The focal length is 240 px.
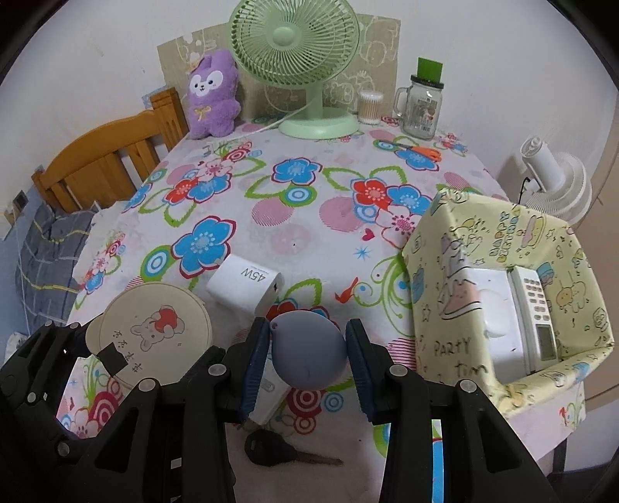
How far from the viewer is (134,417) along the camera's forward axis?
49 mm

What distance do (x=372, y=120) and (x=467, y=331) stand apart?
0.515 meters

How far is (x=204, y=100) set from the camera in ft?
1.293

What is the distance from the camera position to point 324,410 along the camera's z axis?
0.522ft

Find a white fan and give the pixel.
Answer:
(553, 178)

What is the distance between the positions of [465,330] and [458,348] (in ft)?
0.037

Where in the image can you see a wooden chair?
(104, 163)

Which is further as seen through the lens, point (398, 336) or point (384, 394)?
point (398, 336)

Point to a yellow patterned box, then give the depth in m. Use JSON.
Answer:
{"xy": [499, 286], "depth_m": 0.201}

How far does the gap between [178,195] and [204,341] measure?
0.311 meters

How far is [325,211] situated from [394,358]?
18.5 centimetres

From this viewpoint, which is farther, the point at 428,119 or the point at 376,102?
the point at 376,102

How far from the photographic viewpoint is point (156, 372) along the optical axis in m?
0.094

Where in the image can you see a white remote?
(536, 313)

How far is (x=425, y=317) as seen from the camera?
0.160 meters

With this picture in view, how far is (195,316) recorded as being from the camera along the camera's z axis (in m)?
0.122

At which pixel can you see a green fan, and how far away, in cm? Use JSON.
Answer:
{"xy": [305, 66], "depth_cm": 27.4}

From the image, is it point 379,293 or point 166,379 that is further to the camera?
point 379,293

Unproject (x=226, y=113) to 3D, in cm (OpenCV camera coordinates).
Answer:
(-17.8, -33.3, 42.6)

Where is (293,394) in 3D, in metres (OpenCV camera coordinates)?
(-0.011, 0.102, 0.168)

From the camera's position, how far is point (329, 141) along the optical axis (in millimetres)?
406

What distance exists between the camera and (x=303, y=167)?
1.144 ft

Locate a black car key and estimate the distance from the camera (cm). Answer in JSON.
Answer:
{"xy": [274, 451], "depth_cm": 13.4}
